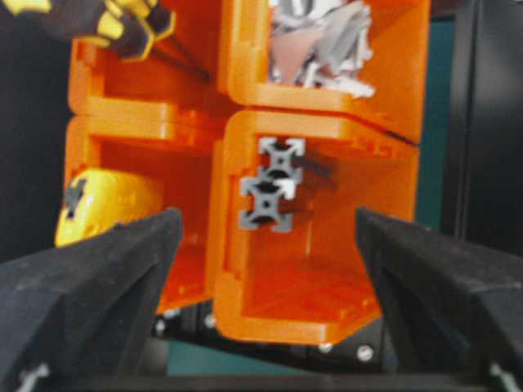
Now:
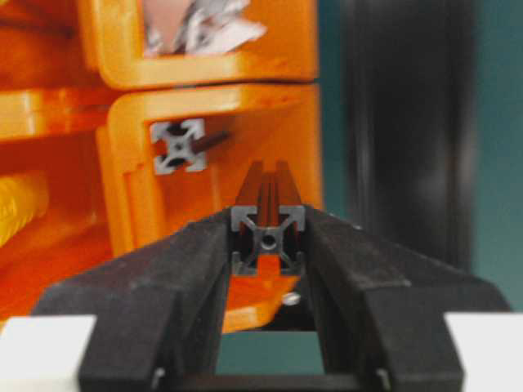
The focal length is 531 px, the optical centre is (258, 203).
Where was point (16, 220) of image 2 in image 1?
[132, 210]
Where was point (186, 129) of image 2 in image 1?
[290, 145]
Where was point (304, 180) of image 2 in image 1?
hidden
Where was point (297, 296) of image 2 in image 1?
[370, 351]
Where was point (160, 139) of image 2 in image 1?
[266, 151]
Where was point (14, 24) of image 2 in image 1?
[166, 58]
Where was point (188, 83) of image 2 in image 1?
[298, 108]
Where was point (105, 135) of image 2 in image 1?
[220, 145]
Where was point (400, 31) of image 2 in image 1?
[508, 108]
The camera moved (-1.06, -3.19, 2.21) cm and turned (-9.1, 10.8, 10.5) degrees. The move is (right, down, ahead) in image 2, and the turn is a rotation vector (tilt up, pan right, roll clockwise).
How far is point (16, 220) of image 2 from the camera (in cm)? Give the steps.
Same point in image 1: (132, 210)
Lens distortion: small
With the camera's turn undone = (132, 210) rotated by (9.1, -10.8, -10.5) degrees = (15, 157)
Disparity in y = 157 - 220 = -63 px
Pixels from centre = 157 - 203 = -46 px
Depth = (focal length * move down - pixels from centre * move ahead) / disparity = (531 * (-3.19) - (-46) * 2.21) / (-63) = (-1693.89 - (-101.66)) / (-63) = -1592.23 / (-63) = 25.3 cm
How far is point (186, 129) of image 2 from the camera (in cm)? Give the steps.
Same point in image 1: (290, 145)
Lens distortion: small
With the camera's turn undone = (290, 145) rotated by (9.1, -10.8, -10.5) degrees = (170, 61)
Disparity in y = 61 - 129 = -68 px
Pixels from centre = 61 - 203 = -142 px
Depth = (focal length * move down - pixels from centre * move ahead) / disparity = (531 * (-3.19) - (-142) * 2.21) / (-68) = (-1693.89 - (-313.82)) / (-68) = -1380.07 / (-68) = 20.3 cm
